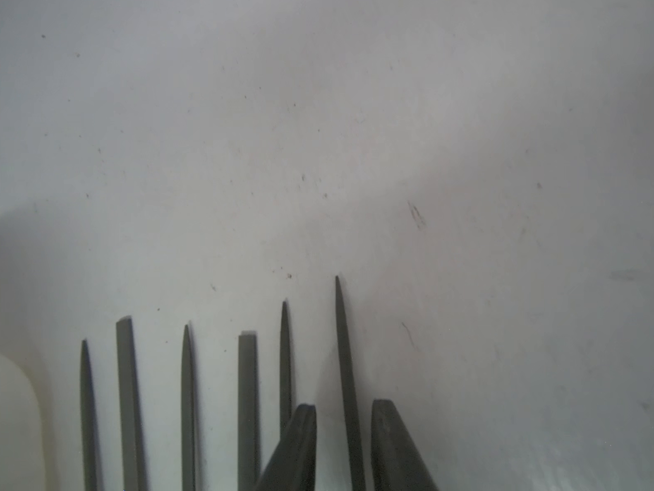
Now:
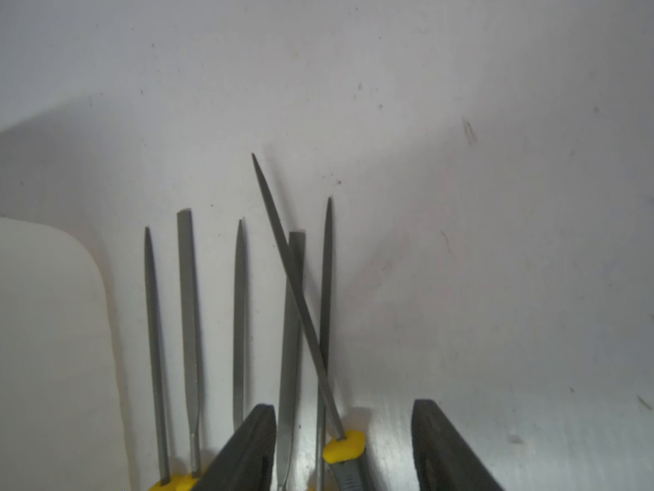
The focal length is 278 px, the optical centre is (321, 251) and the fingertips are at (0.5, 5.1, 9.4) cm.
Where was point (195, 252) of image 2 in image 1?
[139, 364]
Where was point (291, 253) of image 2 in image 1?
[243, 360]
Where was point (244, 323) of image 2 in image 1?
[195, 446]
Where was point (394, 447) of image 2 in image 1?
out of view
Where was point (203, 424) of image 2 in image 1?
out of view
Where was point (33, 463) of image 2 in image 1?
out of view
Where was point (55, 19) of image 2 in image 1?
[1, 131]
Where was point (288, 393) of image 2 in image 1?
out of view
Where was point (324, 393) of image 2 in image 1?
out of view
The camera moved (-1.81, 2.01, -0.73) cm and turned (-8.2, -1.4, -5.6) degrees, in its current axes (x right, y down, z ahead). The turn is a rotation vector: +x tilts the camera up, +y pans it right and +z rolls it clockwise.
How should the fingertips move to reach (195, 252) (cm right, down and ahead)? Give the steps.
Match in image 1: (139, 364)
Lens distortion: small, but non-square pixels can throw off triangulation
Depth ≈ 13.6 cm
Right of the camera = (x - centre x) * depth / focal length = (195 - 321) * 13.6 / 278 = -6.2 cm
Down from the camera = (y - centre y) * depth / focal length = (252 - 251) * 13.6 / 278 = 0.0 cm
From the fingertips = (right, down, depth) - fingertips = (-6.2, 0.0, 13.6) - (0.5, 5.1, 9.4) = (-6.7, -5.1, 4.2) cm
Is that point where the fingertips would close? no
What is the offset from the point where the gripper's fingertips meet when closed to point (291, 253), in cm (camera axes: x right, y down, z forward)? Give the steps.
Match in image 1: (243, 360)
Lens distortion: small, but non-square pixels can throw off triangulation
Depth ≈ 12.3 cm
Right of the camera = (x - centre x) * depth / focal length = (291 - 321) * 12.3 / 278 = -1.3 cm
Down from the camera = (y - centre y) * depth / focal length = (253 - 251) * 12.3 / 278 = 0.1 cm
From the fingertips = (right, down, depth) - fingertips = (-1.3, 0.1, 12.3) - (0.5, 5.1, 9.4) = (-1.8, -5.0, 2.9) cm
Is that point where the fingertips would close? no
